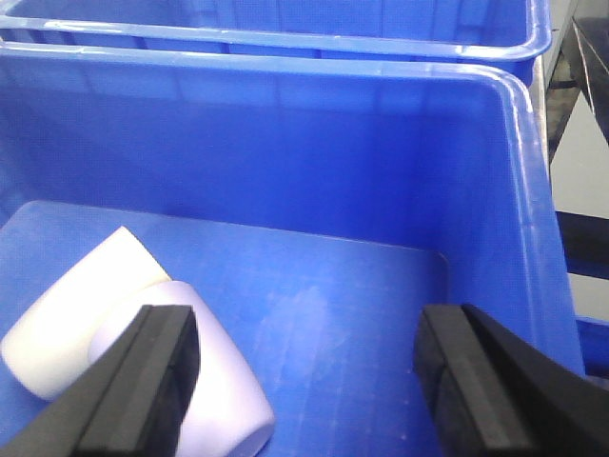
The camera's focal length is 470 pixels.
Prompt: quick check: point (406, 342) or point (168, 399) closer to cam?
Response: point (168, 399)

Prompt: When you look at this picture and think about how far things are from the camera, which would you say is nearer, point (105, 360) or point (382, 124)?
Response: point (105, 360)

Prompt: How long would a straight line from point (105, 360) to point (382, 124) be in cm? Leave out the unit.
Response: 24.2

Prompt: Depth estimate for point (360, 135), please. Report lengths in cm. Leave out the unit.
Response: 31.4

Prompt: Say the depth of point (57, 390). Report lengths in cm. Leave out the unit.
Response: 29.6

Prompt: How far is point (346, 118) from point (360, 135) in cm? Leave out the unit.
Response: 1.6

